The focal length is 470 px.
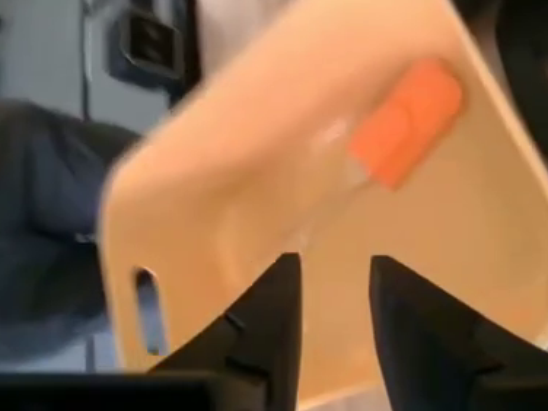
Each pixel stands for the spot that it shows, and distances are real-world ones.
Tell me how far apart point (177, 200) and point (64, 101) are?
2242 millimetres

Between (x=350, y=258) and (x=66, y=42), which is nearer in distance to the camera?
(x=350, y=258)

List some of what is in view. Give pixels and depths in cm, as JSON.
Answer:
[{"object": "orange-headed spatula", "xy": [404, 127], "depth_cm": 22.3}]

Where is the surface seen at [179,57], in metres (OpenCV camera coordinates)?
(-0.067, -0.106, 0.340)

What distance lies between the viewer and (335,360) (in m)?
0.246

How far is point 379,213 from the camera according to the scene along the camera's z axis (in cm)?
23.7

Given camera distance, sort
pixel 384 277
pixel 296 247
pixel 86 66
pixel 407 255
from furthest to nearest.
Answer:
pixel 86 66 → pixel 296 247 → pixel 407 255 → pixel 384 277

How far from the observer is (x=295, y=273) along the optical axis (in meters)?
0.092

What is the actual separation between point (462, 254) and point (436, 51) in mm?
92

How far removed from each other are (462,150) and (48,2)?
2852mm

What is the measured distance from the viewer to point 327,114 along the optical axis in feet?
0.828

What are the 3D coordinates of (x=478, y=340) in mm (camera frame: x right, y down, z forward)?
(29, 19, 66)

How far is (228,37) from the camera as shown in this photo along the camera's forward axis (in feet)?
1.085

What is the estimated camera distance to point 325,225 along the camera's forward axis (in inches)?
10.15

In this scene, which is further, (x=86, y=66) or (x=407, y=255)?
(x=86, y=66)

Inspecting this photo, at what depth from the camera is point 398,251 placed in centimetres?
22.8

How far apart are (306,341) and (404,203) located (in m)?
0.093

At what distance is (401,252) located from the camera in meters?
0.227
